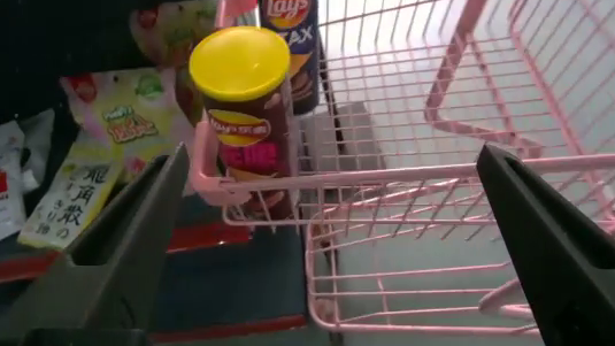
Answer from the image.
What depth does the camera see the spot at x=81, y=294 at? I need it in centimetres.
7.0 cm
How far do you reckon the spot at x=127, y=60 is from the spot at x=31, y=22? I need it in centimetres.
14.0 cm
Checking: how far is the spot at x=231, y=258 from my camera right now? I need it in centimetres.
93.9 cm
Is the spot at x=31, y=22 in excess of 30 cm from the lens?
yep
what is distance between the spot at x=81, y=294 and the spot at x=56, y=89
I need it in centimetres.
76.7 cm
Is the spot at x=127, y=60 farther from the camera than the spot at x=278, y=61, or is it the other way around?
the spot at x=127, y=60
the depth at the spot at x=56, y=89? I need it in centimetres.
68.9 cm
